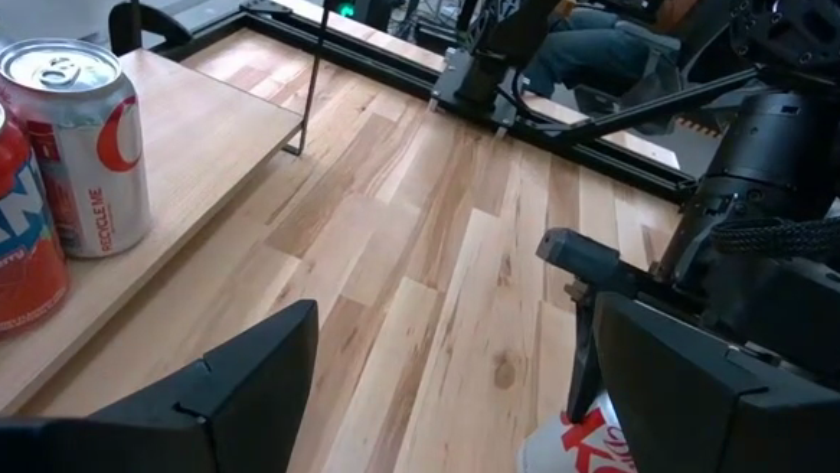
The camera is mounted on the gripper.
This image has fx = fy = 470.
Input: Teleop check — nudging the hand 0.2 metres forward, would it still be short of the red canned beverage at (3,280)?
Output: Nope.
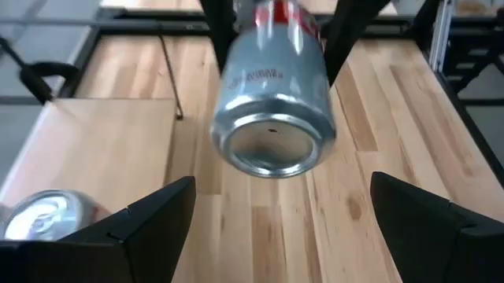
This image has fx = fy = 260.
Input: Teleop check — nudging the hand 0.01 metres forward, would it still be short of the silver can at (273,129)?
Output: Yep.
